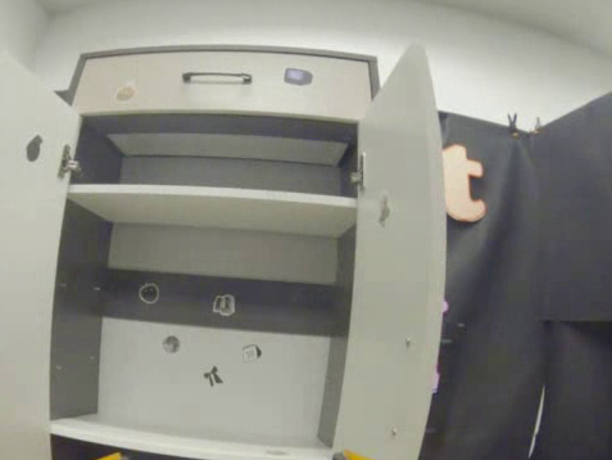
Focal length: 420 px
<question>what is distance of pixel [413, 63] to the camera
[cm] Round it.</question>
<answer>42 centimetres.</answer>
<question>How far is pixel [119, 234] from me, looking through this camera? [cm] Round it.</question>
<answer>81 centimetres.</answer>
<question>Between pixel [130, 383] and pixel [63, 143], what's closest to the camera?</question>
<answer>Pixel [63, 143].</answer>
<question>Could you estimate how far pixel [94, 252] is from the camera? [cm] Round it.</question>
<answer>72 centimetres.</answer>
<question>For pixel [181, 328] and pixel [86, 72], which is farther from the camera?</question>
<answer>Pixel [181, 328].</answer>
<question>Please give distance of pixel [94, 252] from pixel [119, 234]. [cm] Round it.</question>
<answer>10 centimetres.</answer>
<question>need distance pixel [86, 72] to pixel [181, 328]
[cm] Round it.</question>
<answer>59 centimetres.</answer>
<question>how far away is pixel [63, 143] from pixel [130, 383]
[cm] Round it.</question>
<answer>55 centimetres.</answer>
